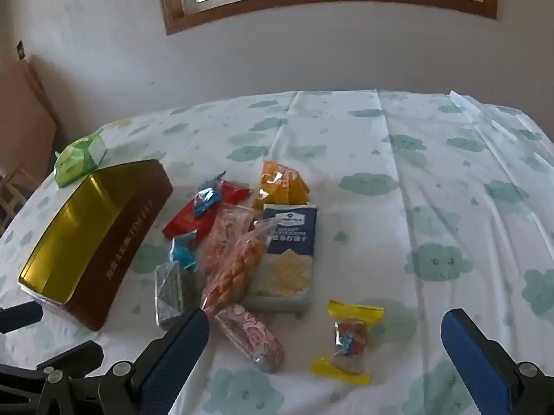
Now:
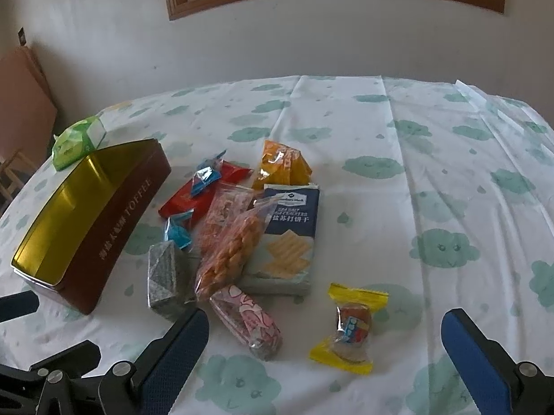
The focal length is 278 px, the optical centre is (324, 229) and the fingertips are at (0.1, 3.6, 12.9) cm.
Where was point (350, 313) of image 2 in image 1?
[348, 328]
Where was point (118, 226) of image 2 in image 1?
[124, 246]
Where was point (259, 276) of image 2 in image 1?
[261, 294]
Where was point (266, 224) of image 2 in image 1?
[267, 245]
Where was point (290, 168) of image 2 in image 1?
[288, 188]
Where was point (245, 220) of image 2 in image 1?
[247, 242]
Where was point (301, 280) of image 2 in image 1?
[301, 298]
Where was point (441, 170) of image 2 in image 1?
[435, 184]
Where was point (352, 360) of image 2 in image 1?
[351, 372]
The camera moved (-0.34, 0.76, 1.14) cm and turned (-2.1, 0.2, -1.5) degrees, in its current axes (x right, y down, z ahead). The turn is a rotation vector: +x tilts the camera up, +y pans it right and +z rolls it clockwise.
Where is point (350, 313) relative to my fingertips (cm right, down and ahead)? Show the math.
Match in image 1: (348, 328)
Lens distortion: small
Corrected for the turn = (348, 328) rotated by (2.1, -0.2, 1.5) degrees = (344, 317)
Parallax in x = 344 - 350 = -6 px, too small to triangulate
Depth by eye ≈ 17.7 cm
Right of the camera ≈ 1.8 cm
Down from the camera ≈ 5.6 cm
From the fingertips = (right, down, depth) - fingertips = (1.8, 5.6, 17.7) - (0.1, 3.6, 12.9) = (1.7, 2.0, 4.8) cm
Would closing now pinch that exact spot? no
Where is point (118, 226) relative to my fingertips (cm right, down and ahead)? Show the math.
Match in image 1: (124, 246)
Lens distortion: too large to triangulate
Depth by eye ≈ 24.5 cm
Right of the camera ≈ -22.6 cm
Down from the camera ≈ -0.3 cm
From the fingertips = (right, down, depth) - fingertips = (-22.6, -0.3, 24.5) - (0.1, 3.6, 12.9) = (-22.7, -3.9, 11.6) cm
Would closing now pinch that exact spot? no
